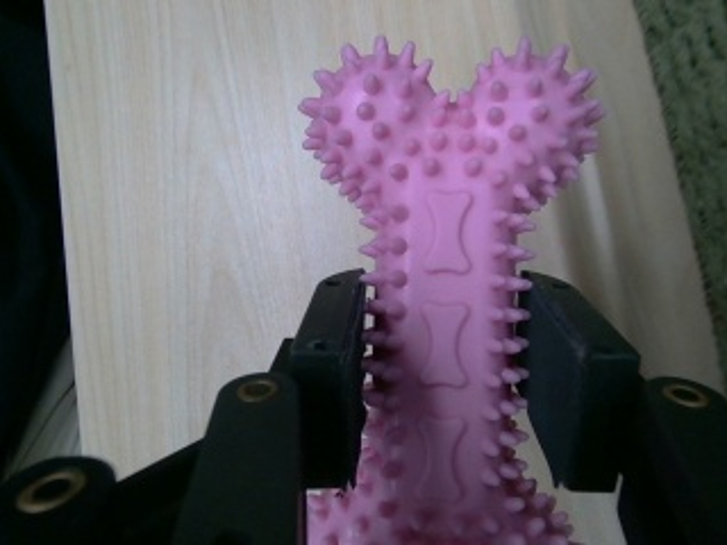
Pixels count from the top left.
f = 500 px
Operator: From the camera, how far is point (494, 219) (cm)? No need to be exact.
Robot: 7 cm
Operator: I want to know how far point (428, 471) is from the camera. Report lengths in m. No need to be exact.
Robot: 0.07 m
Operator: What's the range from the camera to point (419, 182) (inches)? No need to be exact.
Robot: 3 in
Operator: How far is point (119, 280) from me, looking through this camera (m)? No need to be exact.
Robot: 0.21 m
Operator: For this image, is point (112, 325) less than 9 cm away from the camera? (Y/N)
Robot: N
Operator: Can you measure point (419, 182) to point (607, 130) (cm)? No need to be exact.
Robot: 14 cm
